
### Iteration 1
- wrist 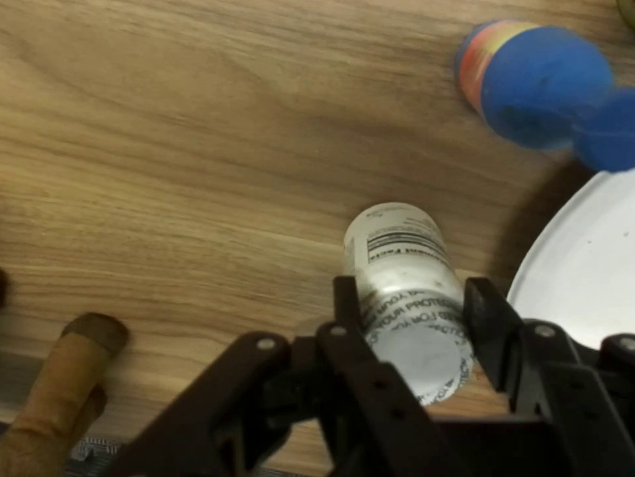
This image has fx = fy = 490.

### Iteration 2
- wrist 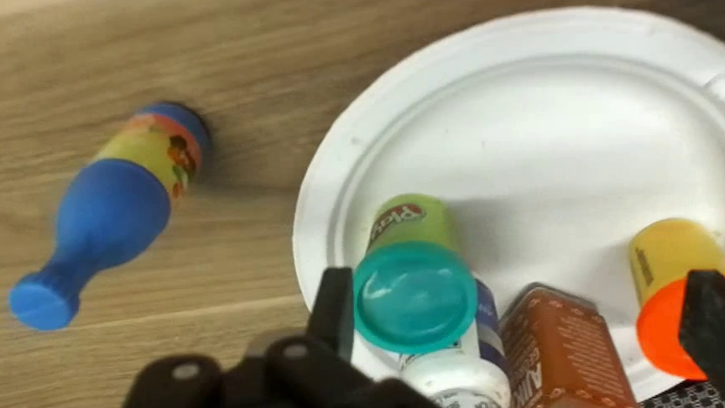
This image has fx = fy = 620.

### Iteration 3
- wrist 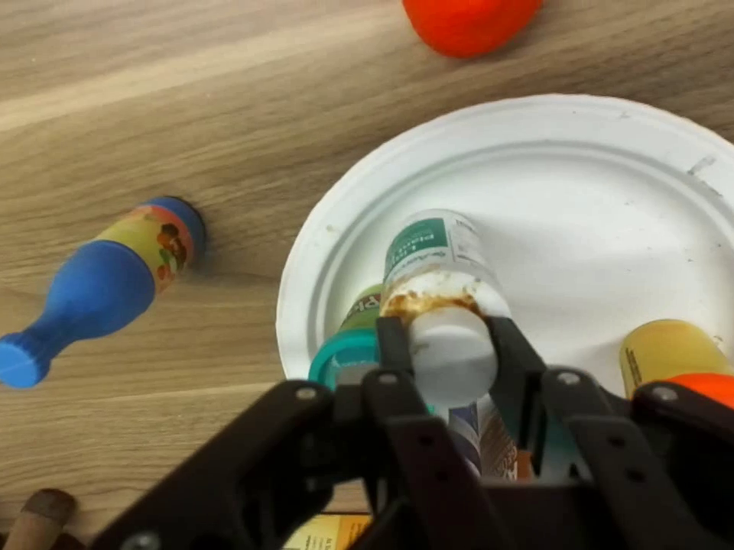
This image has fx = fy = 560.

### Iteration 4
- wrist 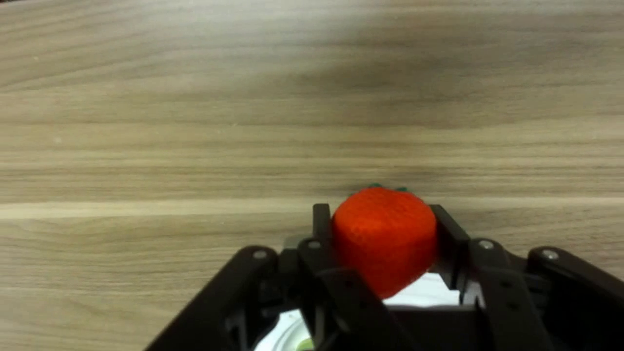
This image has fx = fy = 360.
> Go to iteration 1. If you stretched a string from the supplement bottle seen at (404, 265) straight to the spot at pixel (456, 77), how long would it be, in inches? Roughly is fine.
About 3 inches.
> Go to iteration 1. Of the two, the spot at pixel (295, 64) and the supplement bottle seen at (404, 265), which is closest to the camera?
The supplement bottle seen at (404, 265).
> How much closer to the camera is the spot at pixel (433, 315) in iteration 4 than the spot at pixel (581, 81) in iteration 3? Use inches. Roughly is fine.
5 inches.
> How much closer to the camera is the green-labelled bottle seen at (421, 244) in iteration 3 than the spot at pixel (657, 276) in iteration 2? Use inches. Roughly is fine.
2 inches.
